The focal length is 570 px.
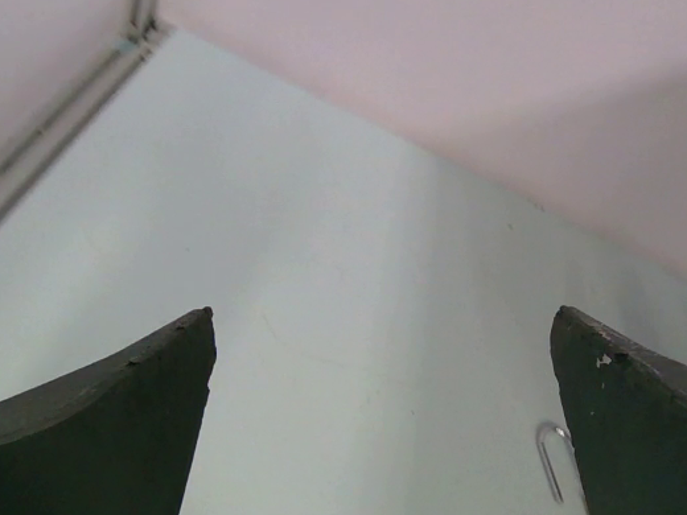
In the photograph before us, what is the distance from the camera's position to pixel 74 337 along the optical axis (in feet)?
1.512

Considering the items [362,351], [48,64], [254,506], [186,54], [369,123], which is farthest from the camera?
[369,123]

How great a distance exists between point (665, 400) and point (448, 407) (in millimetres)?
497

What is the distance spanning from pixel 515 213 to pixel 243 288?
0.452m

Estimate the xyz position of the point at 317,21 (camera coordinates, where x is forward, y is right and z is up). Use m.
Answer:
(0.727, -0.032, 0.302)

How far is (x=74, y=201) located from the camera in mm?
535

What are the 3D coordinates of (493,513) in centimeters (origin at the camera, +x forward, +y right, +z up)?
(51.0, 13.8, -23.4)

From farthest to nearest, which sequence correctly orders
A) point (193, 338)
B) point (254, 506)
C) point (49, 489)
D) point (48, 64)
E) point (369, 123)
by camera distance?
point (369, 123) → point (48, 64) → point (254, 506) → point (193, 338) → point (49, 489)

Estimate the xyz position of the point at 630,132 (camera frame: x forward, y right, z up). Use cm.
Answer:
(75.3, 39.8, 17.3)

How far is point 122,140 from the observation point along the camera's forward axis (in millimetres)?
602

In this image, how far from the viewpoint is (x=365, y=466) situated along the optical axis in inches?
19.28

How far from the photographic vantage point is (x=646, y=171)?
789 millimetres

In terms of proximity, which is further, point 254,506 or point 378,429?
point 378,429

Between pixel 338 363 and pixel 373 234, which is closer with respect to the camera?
pixel 338 363

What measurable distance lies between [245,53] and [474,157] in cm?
35.3

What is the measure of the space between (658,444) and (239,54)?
77.7 centimetres

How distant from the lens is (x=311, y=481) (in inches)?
18.27

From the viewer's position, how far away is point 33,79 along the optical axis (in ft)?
1.930

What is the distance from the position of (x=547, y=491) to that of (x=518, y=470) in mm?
36

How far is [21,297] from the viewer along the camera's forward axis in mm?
463

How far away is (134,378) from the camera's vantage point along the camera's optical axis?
4.10 inches

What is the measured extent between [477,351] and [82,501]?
57.2cm
